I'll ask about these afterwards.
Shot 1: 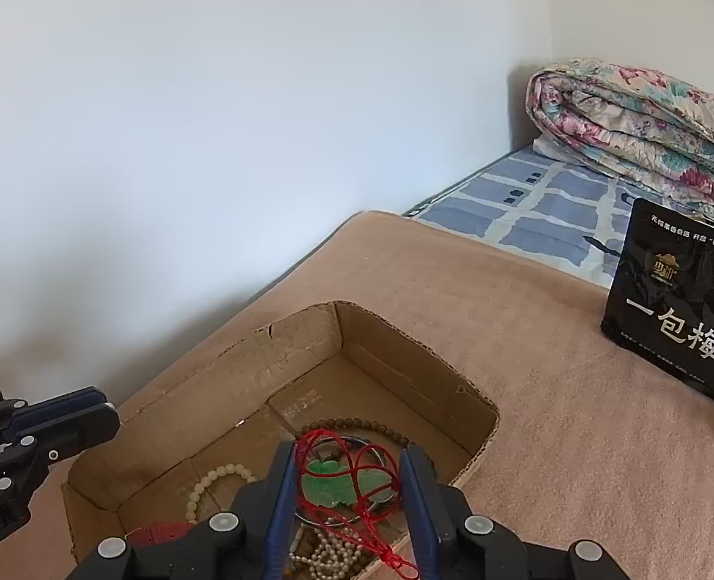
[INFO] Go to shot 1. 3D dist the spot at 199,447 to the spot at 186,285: 174 mm
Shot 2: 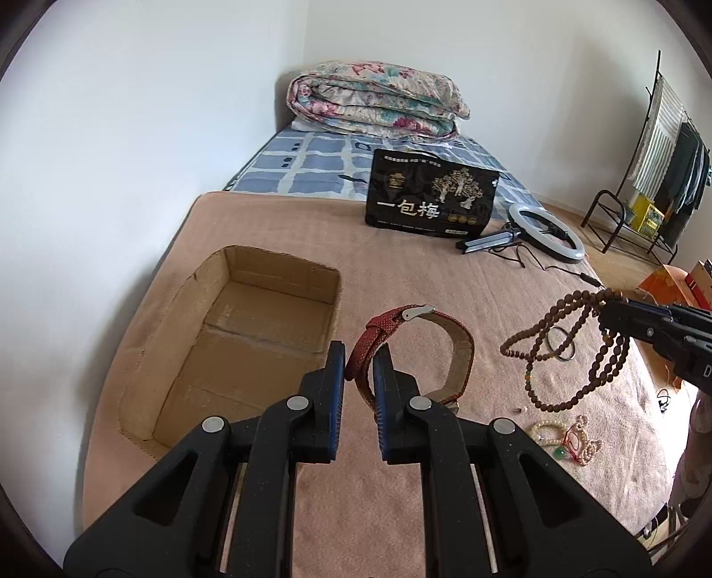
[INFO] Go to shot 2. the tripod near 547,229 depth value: 647 mm
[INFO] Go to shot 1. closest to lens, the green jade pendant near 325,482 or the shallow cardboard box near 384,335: the green jade pendant
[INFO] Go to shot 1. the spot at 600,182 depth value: 731 mm
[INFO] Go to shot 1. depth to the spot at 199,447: 257 mm
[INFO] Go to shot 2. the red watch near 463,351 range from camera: 133 mm
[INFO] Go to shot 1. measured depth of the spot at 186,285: 362 mm
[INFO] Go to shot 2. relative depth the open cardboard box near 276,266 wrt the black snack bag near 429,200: -126 mm
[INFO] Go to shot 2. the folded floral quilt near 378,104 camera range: 916 mm
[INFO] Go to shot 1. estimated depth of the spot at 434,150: 647 mm
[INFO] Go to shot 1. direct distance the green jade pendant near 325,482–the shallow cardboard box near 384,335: 112 mm
